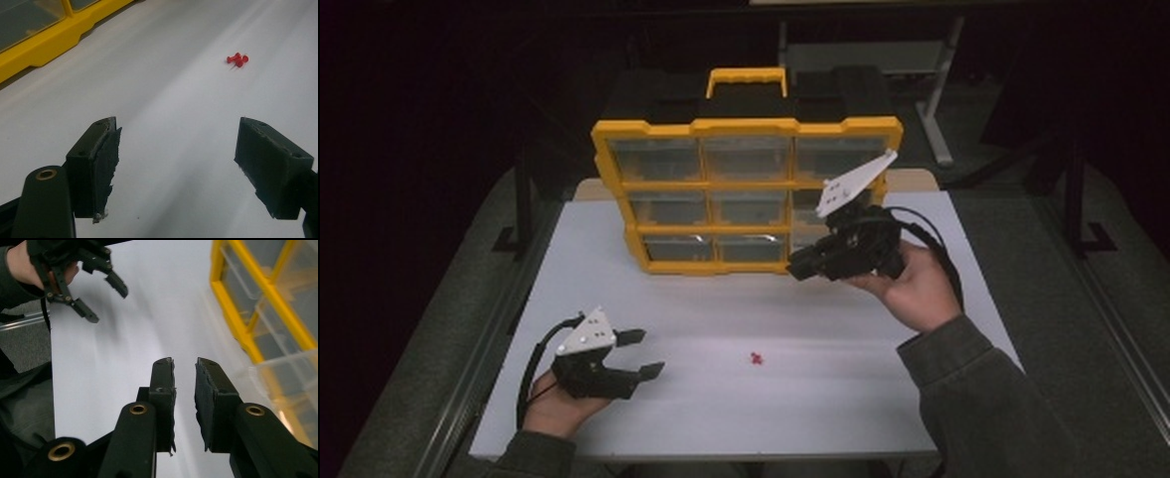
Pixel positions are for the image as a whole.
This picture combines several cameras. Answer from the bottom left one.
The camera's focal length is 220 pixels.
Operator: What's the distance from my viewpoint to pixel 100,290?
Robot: Approximately 43.5 centimetres.
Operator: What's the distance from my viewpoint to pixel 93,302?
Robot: Approximately 42.0 centimetres.
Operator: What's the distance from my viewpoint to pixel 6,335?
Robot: Approximately 118.6 centimetres.
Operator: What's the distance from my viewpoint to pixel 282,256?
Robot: Approximately 21.2 centimetres.
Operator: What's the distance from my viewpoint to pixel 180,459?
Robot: Approximately 27.2 centimetres.
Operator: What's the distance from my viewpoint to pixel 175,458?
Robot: Approximately 27.3 centimetres.
